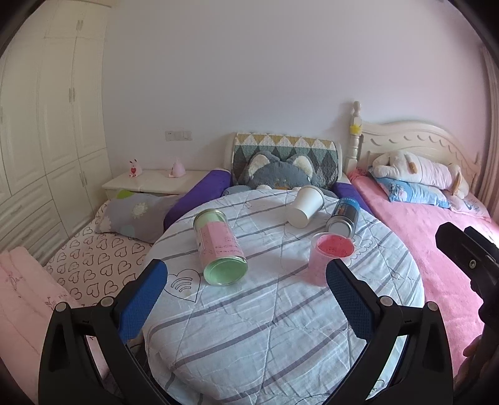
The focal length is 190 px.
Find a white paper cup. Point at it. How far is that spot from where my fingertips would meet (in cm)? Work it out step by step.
Where the fingertips would meet: pixel (244, 255), depth ≈ 13.1 cm
White paper cup: pixel (309, 200), depth ≈ 42.4 cm
Forward = object depth − fingertip depth = 42.4 − 13.1 = 29.3 cm
Right of the fingertips ≈ 14.7 cm
Down from the fingertips ≈ -4.6 cm
Straight-line distance = √(forward² + right² + down²) = √(29.3² + 14.7² + (-4.6)²) = 33.1 cm
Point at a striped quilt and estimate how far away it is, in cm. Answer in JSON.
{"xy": [271, 338], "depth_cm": 20.0}
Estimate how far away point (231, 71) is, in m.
1.117
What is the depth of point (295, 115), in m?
1.183
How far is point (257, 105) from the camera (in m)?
1.207
